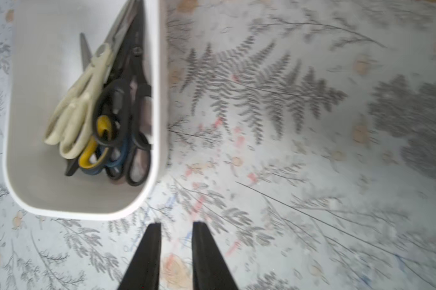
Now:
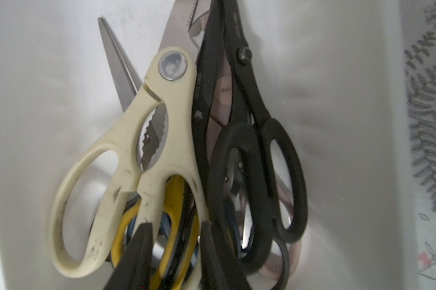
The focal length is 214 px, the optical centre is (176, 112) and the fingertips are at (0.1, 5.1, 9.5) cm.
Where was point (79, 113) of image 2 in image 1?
[64, 77]
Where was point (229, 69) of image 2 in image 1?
[129, 56]
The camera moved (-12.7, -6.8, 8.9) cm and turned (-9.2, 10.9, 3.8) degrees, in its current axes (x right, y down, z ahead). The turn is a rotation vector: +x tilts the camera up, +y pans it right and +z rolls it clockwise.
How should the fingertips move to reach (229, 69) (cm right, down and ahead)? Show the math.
In image 1: (129, 56)
Lens distortion: small
With the camera's turn undone = (129, 56) rotated by (9.2, -10.9, -3.8) degrees = (74, 17)
Shift in x = 74 - 229 = -155 px
Pixels from centre = 74 - 176 = -102 px
Depth = (focal length * move right - pixels from centre * move ahead) / shift = (214 * (-12.7) - (-102) * 8.9) / (-155) = (-2717.8 - (-907.8)) / (-155) = -1810 / (-155) = 11.7 cm
Right of the camera ~ 2.9 cm
Down from the camera ~ -2.2 cm
Offset = (right, down, depth) - fingertips = (2.9, -2.2, 11.7) - (0.1, 5.1, 9.5) = (2.8, -7.3, 2.2) cm
Would the fingertips close on that exact spot? no
